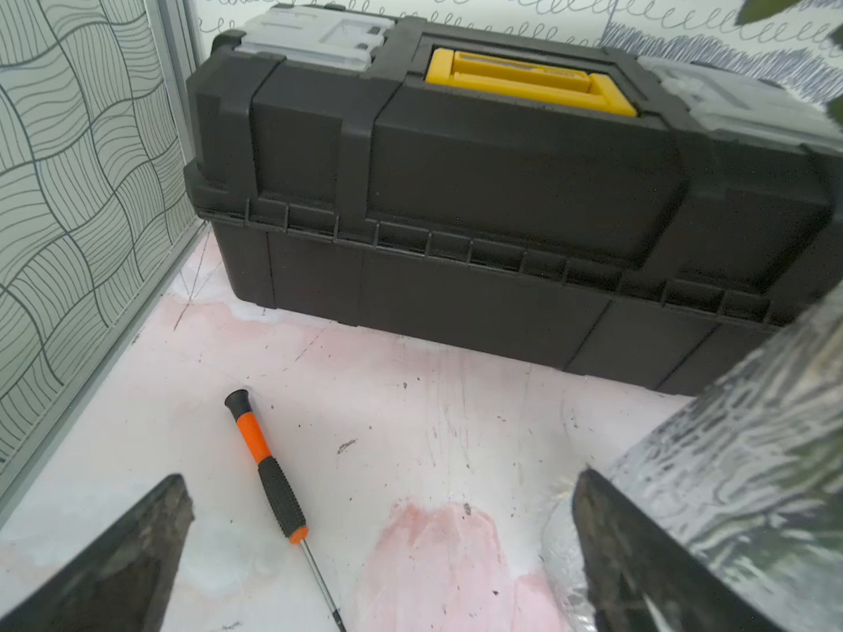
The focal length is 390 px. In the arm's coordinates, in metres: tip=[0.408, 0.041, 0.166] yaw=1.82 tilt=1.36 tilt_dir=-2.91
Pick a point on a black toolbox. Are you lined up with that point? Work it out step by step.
Black toolbox: at (616, 244)
Going straight down, the gripper lands: below the picture
Gap right in the picture ≈ 0.140 m
Gap up in the picture ≈ 0.143 m
Picture right, in the arm's axes = (cos(yaw), sin(yaw)) = (cos(1.82), sin(1.82)) = (-0.247, 0.969)
Picture up, in the arm's axes = (-sin(yaw), cos(yaw)) = (-0.969, -0.247)
Move = gap right × picture right + gap up × picture up = 0.140 × (-0.247, 0.969) + 0.143 × (-0.969, -0.247) = (-0.173, 0.100) m
Goal = tip + move = (0.408, 0.041) + (-0.173, 0.100) = (0.235, 0.141) m
Distance to move = √((-0.173)² + 0.100²) = 0.200 m
Lined up (within 0.02 m)? 0.200 ≥ 0.02, so no
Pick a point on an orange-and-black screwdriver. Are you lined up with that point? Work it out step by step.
Orange-and-black screwdriver: at (282, 499)
Going straight down, the gripper lands: below the picture
Gap right in the picture ≈ -0.045 m
Gap up in the picture ≈ 0.054 m
Picture right, in the arm's axes = (cos(yaw), sin(yaw)) = (cos(1.82), sin(1.82)) = (-0.247, 0.969)
Picture up, in the arm's axes = (-sin(yaw), cos(yaw)) = (-0.969, -0.247)
Move = gap right × picture right + gap up × picture up = -0.045 × (-0.247, 0.969) + 0.054 × (-0.969, -0.247) = (-0.041, -0.057) m
Goal = tip + move = (0.408, 0.041) + (-0.041, -0.057) = (0.367, -0.016) m
Distance to move = √((-0.041)² + (-0.057)²) = 0.070 m
Lined up (within 0.02 m)? 0.070 ≥ 0.02, so no
